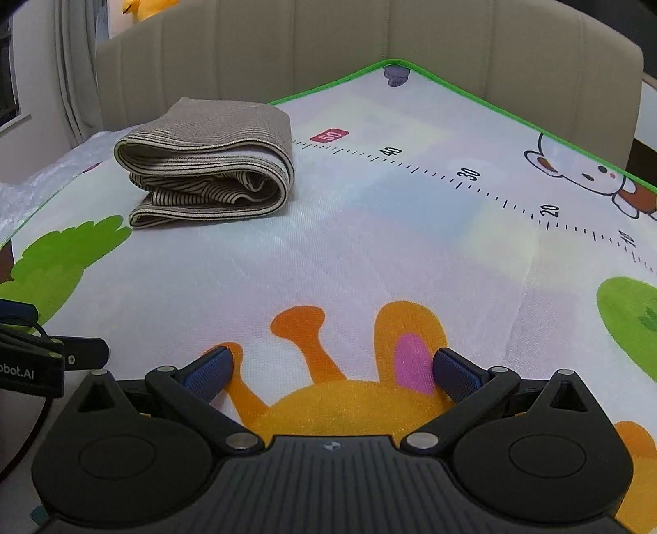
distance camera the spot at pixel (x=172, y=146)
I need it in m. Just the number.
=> 0.186
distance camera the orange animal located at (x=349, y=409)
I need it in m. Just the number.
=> 0.122
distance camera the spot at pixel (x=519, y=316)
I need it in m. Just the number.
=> 0.155
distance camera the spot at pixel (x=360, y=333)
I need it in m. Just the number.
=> 0.152
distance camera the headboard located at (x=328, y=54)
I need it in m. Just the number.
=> 0.402
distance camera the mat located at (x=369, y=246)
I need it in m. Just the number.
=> 0.204
